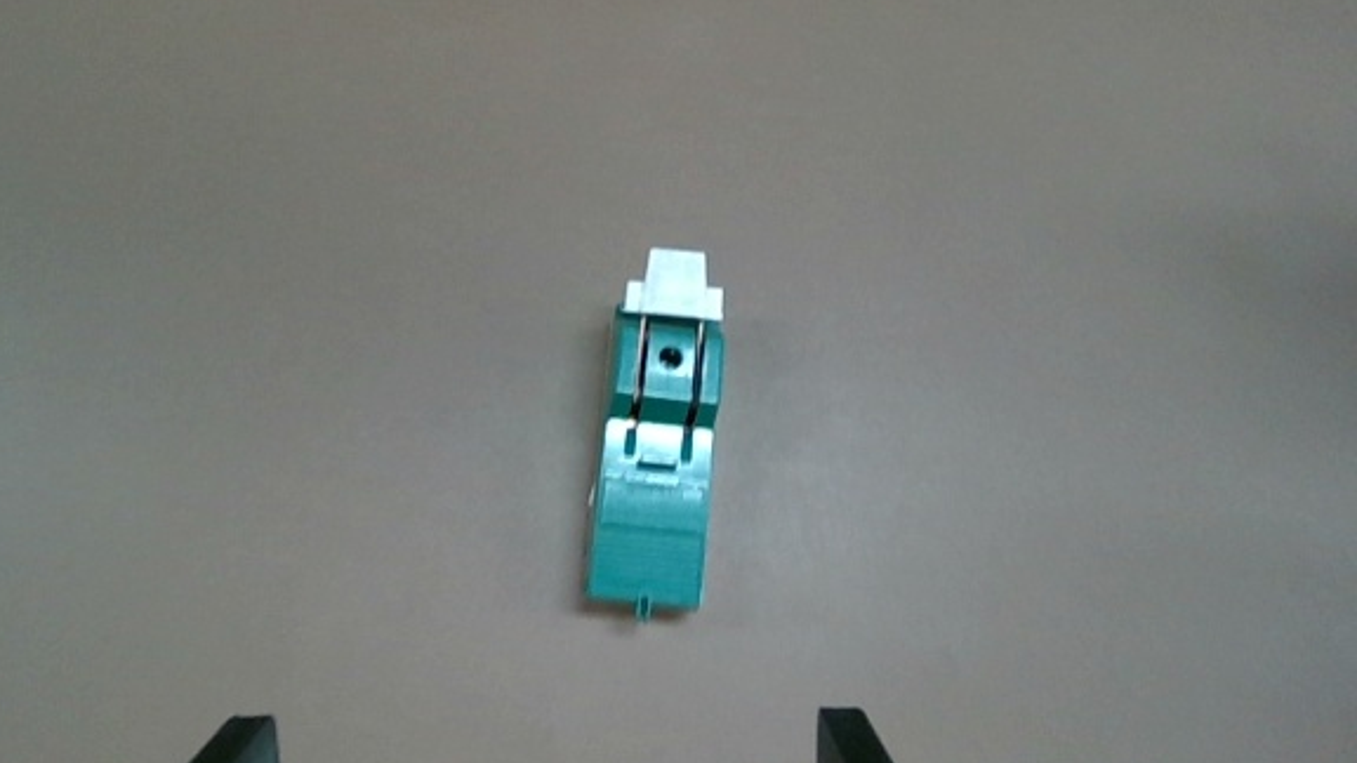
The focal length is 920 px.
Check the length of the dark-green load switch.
5.5 in

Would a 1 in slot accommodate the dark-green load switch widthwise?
nope

